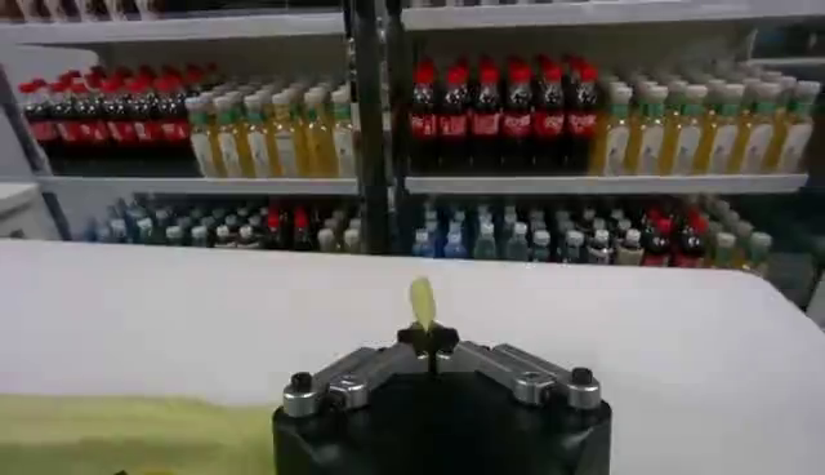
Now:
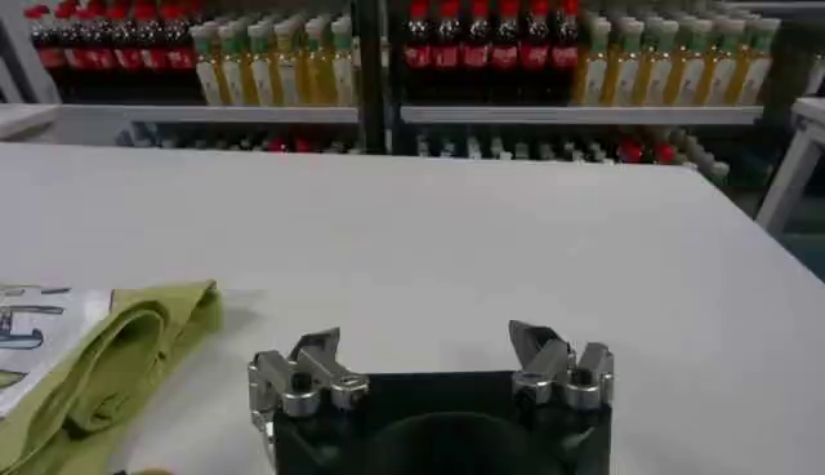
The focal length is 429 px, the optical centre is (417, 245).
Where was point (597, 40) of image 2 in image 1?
[617, 106]
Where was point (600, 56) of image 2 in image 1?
[621, 122]
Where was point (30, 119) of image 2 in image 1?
[3, 202]
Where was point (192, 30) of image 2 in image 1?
[188, 101]
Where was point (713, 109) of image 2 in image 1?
[750, 177]
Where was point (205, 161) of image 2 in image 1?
[172, 264]
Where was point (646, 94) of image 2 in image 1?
[674, 162]
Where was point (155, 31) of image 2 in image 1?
[150, 103]
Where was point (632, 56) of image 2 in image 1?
[656, 122]
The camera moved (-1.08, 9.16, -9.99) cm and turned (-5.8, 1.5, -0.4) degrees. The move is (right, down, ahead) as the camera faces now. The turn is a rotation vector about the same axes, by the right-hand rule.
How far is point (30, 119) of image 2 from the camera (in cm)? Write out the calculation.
Match in image 1: (3, 202)
Lens distortion: small
Without the rotation = (3, 202) rotated by (5.8, -1.5, 0.4) degrees = (-26, 153)
Disparity in x = -26 - 30 = -56 px
Pixels from centre = -26 - 417 = -443 px
Depth = (focal length × move right - pixels from centre × move ahead) / disparity = (429 × (-1.08) - (-443) × (-9.99)) / (-56) = (-463.32 - 4425.57) / (-56) = -4888.89 / (-56) = 87.3 cm
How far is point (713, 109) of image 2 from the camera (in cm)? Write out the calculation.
Match in image 1: (750, 177)
Lens distortion: small
Without the rotation = (750, 177) rotated by (5.8, -1.5, 0.4) degrees = (740, 136)
Disparity in x = 740 - 713 = 27 px
Pixels from centre = 740 - 417 = 323 px
Depth = (focal length × move right - pixels from centre × move ahead) / disparity = (429 × (-1.08) - 323 × (-9.99)) / 27 = (-463.32 - (-3226.77)) / 27 = 2763.45 / 27 = 102.3 cm
